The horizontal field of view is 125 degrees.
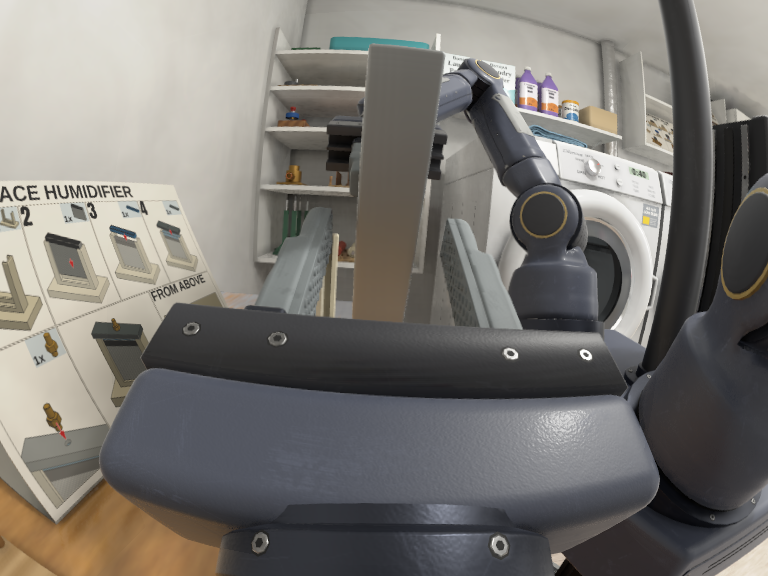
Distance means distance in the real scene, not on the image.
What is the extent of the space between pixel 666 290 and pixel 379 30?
1.94 meters

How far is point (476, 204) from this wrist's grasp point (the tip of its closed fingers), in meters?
1.02

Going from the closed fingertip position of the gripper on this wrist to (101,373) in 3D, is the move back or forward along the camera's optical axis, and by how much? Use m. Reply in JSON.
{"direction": "forward", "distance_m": 0.101}

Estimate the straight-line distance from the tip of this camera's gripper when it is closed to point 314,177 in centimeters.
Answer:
173.2

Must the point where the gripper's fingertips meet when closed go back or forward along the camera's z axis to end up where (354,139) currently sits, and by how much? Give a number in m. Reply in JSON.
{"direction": "forward", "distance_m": 0.137}

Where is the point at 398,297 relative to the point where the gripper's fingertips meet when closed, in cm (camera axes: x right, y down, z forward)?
(0.5, 3.1, 1.7)

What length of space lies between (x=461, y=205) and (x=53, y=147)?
126.0 centimetres

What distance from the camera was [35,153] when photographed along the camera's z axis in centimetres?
30.1

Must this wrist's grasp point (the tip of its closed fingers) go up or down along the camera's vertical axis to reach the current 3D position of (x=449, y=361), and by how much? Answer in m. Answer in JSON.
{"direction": "down", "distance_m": 0.041}

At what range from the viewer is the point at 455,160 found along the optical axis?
4.742ft

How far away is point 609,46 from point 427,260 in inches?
71.58

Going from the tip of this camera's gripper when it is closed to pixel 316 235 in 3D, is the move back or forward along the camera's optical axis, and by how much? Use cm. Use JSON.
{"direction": "back", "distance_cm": 2.8}

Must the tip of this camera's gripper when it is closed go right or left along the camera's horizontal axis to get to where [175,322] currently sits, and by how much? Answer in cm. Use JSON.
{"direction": "left", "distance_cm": 5.0}

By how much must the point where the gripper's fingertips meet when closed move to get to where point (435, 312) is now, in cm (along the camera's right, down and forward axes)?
(25.0, 14.6, 155.2)

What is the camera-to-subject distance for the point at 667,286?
12.08 inches

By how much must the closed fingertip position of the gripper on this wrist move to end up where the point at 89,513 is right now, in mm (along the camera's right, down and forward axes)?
(-239, 208, 10)

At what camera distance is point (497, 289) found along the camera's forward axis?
114mm

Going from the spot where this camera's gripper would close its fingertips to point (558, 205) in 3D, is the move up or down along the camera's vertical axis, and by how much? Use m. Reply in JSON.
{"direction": "up", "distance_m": 0.086}

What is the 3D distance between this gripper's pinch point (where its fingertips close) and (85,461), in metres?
0.32

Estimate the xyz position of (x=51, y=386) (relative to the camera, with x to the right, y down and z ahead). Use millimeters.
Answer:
(-288, 85, 201)
